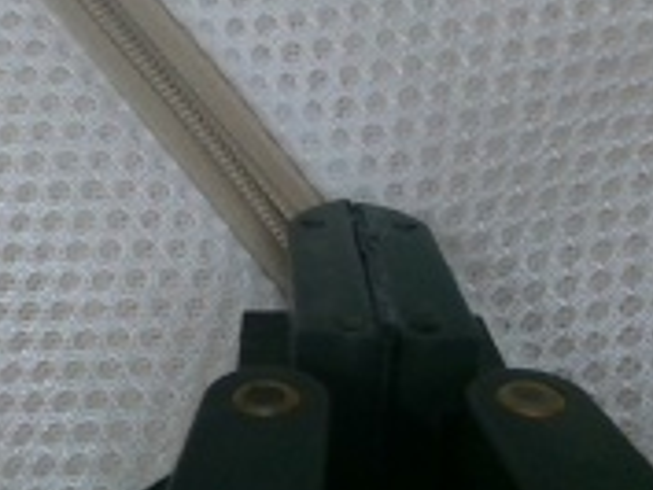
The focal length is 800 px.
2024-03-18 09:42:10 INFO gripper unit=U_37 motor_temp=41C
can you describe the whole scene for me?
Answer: a dark gripper with two brass-coloured fittings reaches in from the bottom, with its jaws close together. a beige strip with a zipper-like line down its middle runs from the jaws up to the top left. underneath is a white or light grey mesh material full of small holes.
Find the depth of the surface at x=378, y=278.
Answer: 8.3 centimeters.
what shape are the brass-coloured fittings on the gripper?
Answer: round rings
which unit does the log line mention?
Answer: U_37
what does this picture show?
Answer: a dark gripper is holding or touching the end of a beige zipper strip that lies on a white mesh surface.
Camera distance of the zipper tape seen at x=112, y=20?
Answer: 11.7 centimeters.
